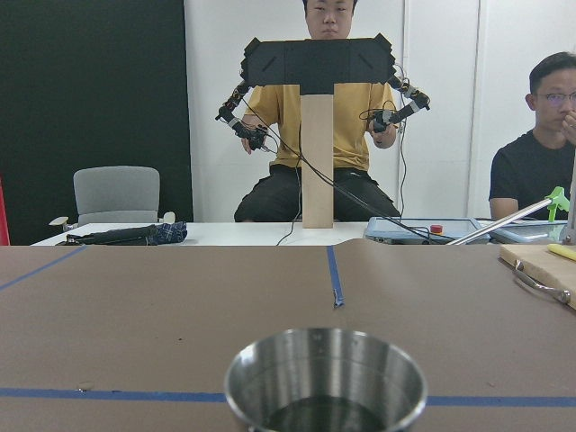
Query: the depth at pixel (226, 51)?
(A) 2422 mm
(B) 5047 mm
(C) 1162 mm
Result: A
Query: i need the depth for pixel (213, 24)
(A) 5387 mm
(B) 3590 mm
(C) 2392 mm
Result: C
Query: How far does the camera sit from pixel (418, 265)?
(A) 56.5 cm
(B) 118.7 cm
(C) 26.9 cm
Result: A
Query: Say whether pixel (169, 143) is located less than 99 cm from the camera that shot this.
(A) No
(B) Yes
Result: A
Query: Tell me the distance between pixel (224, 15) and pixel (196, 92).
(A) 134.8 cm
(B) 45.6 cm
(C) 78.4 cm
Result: B
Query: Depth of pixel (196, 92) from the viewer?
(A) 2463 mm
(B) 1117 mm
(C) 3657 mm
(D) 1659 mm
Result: A
